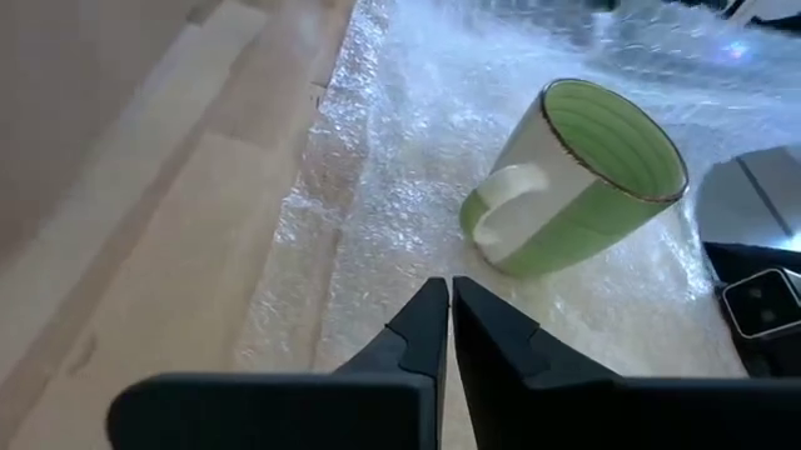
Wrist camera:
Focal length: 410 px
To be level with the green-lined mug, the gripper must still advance 0.082 m.
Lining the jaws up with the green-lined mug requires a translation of 0.072 m right and 0.017 m up.
